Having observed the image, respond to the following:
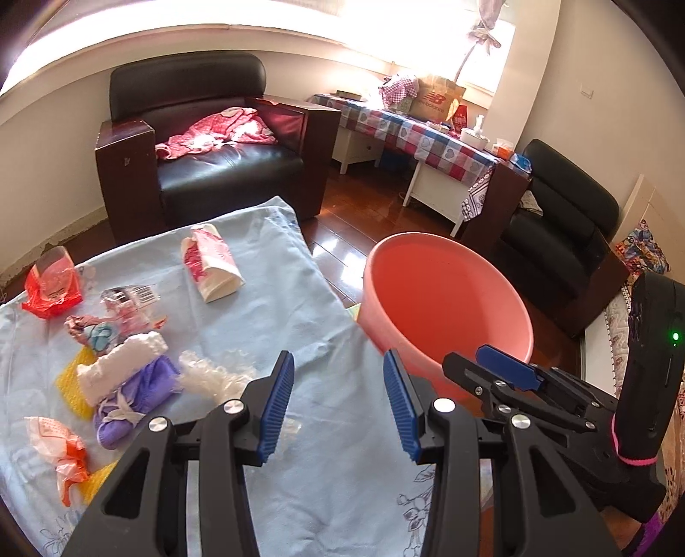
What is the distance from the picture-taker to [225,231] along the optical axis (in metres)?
0.319

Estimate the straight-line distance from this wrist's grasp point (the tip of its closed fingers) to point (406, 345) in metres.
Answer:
0.101

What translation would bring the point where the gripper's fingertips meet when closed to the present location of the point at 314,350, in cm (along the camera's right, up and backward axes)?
(-2.4, -1.9, -10.6)

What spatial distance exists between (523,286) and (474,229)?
0.419 metres

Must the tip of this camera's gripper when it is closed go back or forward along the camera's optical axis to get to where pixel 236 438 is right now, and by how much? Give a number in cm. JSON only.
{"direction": "back", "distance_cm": 6.5}

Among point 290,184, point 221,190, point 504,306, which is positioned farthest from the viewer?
point 290,184

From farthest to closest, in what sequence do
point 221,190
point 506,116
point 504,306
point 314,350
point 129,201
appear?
point 506,116 > point 221,190 > point 129,201 > point 504,306 > point 314,350

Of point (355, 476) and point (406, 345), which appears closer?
point (355, 476)

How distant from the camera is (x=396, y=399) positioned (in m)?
0.094

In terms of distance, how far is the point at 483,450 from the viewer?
0.063 m

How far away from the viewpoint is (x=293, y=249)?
0.310 meters

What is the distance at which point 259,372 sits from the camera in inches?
8.45

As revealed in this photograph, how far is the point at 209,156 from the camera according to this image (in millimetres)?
787

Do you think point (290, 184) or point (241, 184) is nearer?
point (241, 184)

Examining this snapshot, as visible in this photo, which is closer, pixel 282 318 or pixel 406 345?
pixel 406 345

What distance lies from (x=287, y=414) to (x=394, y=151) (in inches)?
85.12

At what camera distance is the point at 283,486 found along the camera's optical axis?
153mm

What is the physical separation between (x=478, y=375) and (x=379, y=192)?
1.672 meters

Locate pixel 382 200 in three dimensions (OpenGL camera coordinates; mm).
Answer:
(265, 575, -1586)

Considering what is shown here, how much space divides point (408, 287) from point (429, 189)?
126.4 cm

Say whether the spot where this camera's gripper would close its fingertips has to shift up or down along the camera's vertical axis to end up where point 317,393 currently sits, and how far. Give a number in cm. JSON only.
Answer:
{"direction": "down", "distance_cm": 5.2}

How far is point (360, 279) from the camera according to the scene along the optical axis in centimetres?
104.3

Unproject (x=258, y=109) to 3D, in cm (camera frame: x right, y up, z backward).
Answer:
(-38.0, 84.7, -97.2)

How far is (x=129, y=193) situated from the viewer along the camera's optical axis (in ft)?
1.733

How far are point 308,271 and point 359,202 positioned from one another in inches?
51.84

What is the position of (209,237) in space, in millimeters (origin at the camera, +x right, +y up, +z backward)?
(-150, 61, -270)

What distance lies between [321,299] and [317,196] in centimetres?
99.9
